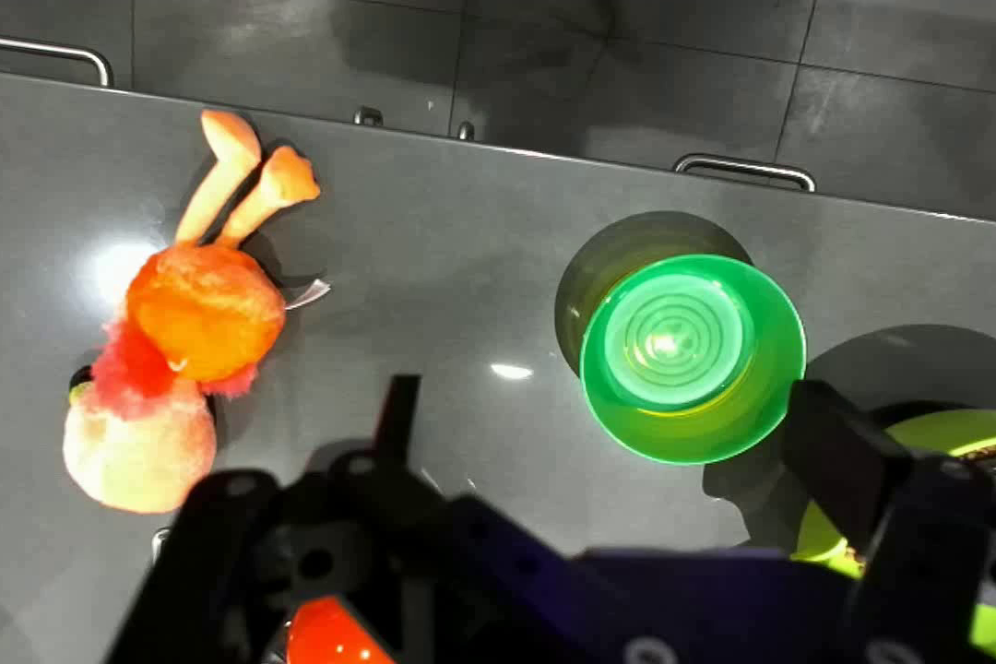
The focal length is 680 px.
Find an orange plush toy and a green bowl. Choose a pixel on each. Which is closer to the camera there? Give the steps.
Orange plush toy: pixel (197, 328), depth ≈ 35.2 cm
Green bowl: pixel (693, 347), depth ≈ 41.1 cm
Comparison: 35.2 < 41.1
Closer to the camera: orange plush toy
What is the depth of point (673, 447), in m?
0.395
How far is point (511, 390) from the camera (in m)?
0.432
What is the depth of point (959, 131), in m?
1.290
